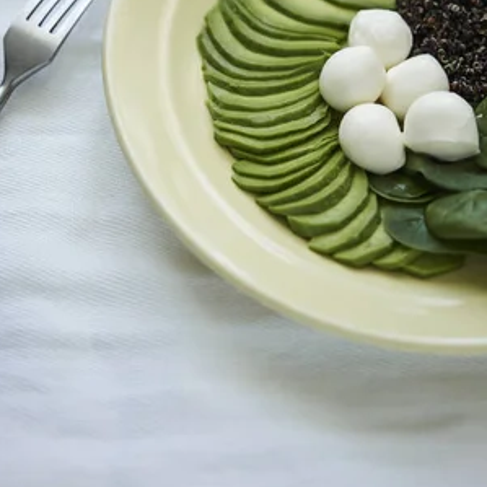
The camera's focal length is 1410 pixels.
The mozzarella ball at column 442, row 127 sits 42.7 centimetres from the camera.
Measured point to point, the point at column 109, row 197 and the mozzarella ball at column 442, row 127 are 10.8 centimetres apart.
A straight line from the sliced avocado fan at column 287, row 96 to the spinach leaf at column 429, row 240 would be 6.8 centimetres long.
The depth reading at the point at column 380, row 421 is 40.8 centimetres.
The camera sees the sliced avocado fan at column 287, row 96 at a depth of 45.1 centimetres.
